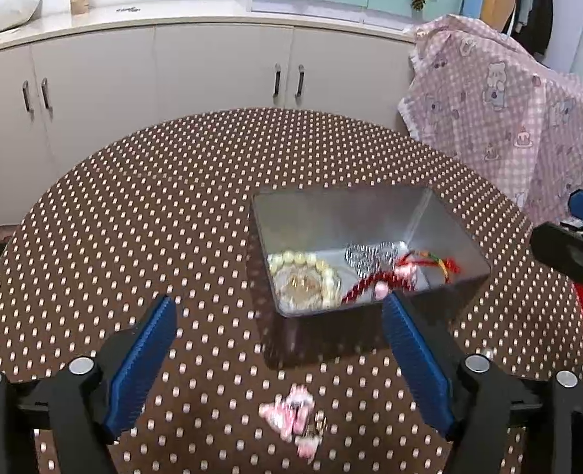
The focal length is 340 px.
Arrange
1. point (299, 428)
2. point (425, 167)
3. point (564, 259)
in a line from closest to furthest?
point (564, 259) < point (299, 428) < point (425, 167)

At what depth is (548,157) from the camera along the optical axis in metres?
0.71

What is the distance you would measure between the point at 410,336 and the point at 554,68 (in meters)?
1.55

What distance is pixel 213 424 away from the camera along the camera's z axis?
167 mm

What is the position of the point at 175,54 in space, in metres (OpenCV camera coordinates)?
(-0.305, -0.477, 0.769)

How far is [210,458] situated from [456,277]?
196 millimetres

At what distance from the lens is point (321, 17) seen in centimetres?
84.8

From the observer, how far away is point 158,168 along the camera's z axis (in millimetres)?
326

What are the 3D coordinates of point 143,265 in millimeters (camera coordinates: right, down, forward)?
(-111, 22, 238)

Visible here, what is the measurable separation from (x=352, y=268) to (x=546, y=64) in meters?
1.45

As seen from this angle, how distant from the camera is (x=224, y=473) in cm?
14.7

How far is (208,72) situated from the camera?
829mm

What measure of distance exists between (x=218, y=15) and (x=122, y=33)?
0.26m

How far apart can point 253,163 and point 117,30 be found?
68.6cm

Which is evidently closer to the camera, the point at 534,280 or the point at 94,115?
the point at 534,280

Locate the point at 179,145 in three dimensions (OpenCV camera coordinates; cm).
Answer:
(-12.6, -10.2, 36.1)

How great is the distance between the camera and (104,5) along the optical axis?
92.1cm

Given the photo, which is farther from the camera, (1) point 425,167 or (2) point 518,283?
(1) point 425,167

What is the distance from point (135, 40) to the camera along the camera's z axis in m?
0.71

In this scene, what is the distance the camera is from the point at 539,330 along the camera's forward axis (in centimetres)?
23.5

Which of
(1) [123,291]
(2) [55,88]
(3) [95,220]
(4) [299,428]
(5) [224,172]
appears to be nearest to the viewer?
(4) [299,428]

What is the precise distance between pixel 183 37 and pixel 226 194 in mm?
677

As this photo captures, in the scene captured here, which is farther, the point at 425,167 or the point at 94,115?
the point at 94,115
